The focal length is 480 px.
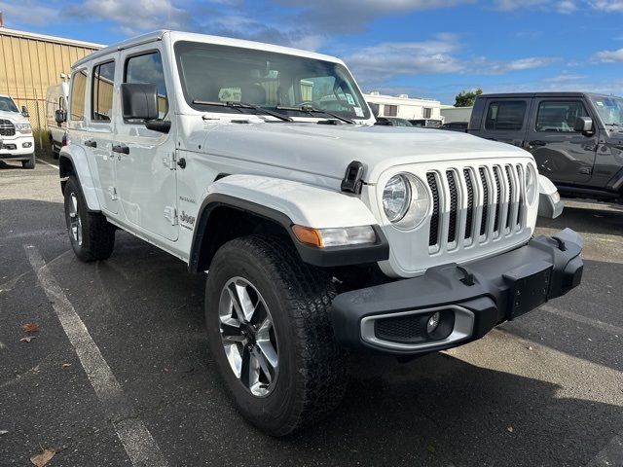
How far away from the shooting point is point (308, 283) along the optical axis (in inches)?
83.2

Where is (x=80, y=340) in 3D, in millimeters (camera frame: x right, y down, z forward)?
(-1631, 752, 3402)

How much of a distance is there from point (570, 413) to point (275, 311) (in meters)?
1.82

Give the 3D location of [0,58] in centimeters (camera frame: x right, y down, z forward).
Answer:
(-1312, -737, 2034)

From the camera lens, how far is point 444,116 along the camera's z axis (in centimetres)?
4034

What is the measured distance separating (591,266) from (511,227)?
3455 mm

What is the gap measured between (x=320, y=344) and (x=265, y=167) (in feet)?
3.16

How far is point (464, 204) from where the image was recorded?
2.33m

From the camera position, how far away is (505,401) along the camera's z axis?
9.10ft

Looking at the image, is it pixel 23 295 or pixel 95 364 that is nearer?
pixel 95 364

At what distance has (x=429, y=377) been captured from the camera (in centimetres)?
300

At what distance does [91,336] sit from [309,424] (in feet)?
6.56

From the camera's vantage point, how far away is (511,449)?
7.75 feet

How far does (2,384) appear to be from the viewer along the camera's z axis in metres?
2.83

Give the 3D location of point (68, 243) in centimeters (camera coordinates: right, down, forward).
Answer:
(-304, 13, 603)

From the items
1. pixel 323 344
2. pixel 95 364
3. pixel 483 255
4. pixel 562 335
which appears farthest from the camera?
pixel 562 335

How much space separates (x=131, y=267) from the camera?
5.03 m

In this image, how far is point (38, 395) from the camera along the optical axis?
8.95 ft

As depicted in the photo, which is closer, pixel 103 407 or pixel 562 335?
pixel 103 407

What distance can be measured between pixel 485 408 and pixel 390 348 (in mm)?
1135

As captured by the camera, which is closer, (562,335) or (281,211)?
(281,211)

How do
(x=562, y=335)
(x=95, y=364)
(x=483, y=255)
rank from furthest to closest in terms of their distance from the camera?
(x=562, y=335)
(x=95, y=364)
(x=483, y=255)

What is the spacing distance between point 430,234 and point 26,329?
9.94 ft
